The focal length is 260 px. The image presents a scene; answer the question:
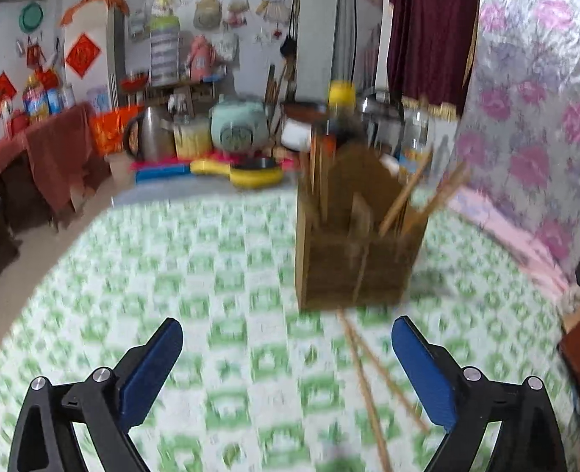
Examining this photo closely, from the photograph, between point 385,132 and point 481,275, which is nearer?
point 481,275

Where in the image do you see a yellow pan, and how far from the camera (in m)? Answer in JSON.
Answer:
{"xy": [253, 171], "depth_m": 0.692}

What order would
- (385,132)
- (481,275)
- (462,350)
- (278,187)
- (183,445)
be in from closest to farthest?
(183,445), (462,350), (481,275), (278,187), (385,132)

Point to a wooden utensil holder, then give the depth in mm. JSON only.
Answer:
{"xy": [354, 246], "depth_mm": 275}

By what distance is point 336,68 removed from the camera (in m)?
1.89

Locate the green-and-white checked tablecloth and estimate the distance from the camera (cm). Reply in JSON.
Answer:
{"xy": [202, 297], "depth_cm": 33.2}

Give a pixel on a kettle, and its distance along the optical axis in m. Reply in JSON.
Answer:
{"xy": [151, 131], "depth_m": 0.837}

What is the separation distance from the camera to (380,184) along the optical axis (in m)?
0.30

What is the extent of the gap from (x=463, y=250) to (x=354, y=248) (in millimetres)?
336

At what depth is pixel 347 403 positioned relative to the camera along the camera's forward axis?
215 millimetres

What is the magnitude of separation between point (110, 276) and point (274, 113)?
835 millimetres

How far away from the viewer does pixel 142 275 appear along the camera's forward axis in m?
0.36

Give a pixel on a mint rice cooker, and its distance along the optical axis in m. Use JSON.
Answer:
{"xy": [240, 123], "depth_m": 0.828}

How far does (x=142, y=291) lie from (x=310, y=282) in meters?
0.24

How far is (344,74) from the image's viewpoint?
191.6 centimetres

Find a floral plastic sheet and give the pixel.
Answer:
(541,107)

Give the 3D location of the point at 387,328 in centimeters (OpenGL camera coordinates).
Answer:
(12.4, -11.5, -29.9)

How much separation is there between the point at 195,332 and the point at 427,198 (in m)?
0.66

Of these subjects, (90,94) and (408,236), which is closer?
(408,236)

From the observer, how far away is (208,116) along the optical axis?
34.91 inches

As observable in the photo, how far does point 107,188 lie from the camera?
5.644 feet

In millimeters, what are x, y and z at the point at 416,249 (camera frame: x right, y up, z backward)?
(153, -16, -290)

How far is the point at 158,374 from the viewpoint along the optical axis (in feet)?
0.26
